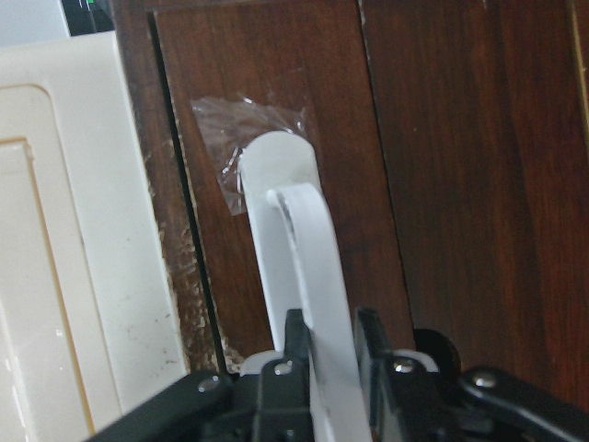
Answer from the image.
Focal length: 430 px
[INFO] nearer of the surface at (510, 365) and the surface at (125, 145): the surface at (125, 145)
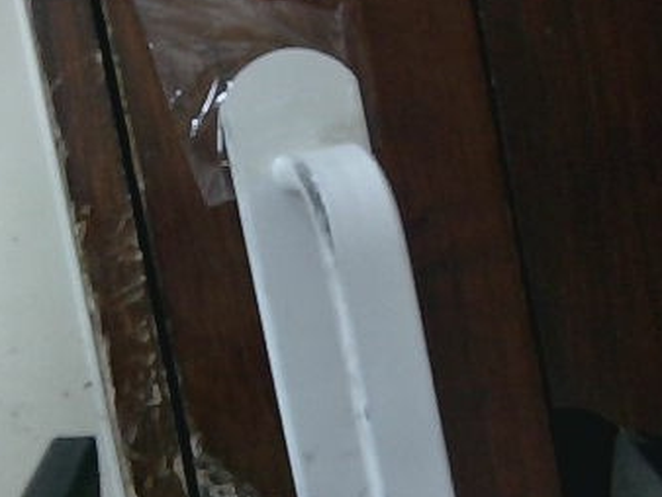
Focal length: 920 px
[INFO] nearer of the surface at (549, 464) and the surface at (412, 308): the surface at (412, 308)
